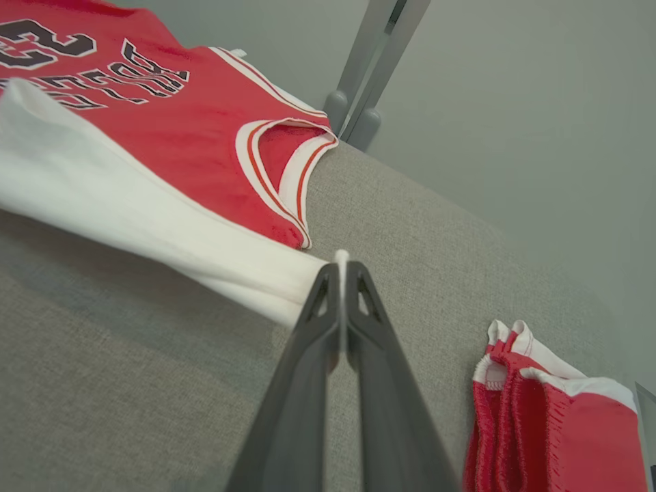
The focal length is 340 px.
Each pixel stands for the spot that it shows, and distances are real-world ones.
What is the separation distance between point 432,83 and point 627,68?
0.266 metres

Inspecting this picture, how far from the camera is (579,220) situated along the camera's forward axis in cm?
63.4

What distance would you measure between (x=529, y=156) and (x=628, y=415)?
0.459 m

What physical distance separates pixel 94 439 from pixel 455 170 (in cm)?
66.3

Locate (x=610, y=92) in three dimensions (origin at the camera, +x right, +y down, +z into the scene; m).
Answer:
(0.412, -0.224, 0.472)

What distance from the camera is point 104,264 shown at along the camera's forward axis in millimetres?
199

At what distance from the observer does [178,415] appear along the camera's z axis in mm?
176

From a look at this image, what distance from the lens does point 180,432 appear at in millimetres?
173

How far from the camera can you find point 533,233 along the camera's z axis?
695mm

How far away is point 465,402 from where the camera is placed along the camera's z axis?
23.9 centimetres

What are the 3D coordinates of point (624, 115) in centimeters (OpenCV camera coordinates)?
(44.4, -19.5, 48.5)

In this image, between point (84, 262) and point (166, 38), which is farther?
point (166, 38)

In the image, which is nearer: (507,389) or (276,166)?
(507,389)

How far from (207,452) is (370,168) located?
28.9cm

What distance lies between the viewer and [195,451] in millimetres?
172

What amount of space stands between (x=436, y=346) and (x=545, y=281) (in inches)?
7.29

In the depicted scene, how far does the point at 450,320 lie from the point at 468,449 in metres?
0.091

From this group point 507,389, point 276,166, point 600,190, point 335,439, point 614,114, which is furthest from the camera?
point 600,190

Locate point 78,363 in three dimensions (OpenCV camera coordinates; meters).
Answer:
(-0.129, 0.061, 0.172)

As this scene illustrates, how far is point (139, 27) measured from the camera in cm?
32.1

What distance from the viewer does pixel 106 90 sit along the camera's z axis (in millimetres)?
252

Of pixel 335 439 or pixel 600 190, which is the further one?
pixel 600 190

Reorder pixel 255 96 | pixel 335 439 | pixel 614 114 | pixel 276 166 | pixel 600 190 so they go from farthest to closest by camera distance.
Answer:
pixel 600 190
pixel 614 114
pixel 255 96
pixel 276 166
pixel 335 439
